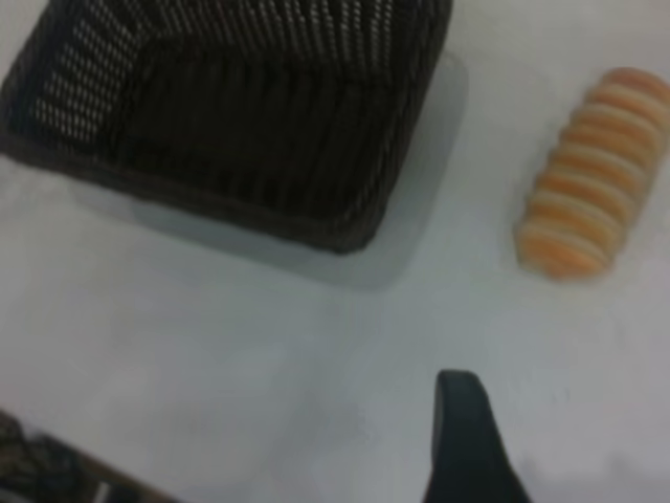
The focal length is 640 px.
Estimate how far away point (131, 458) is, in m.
0.453
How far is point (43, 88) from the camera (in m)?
0.451
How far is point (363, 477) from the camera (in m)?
0.404
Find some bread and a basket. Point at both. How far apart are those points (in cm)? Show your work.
Bread: pixel (586, 173), depth ≈ 38.8 cm
Basket: pixel (241, 115), depth ≈ 50.4 cm
Offset across the image ≈ 23.3 cm
Depth offset = 50.4 − 38.8 = 11.6 cm
Straight-line distance = √(offset across the image² + depth offset²) = √(23.3² + 11.6²) = 26.0 cm
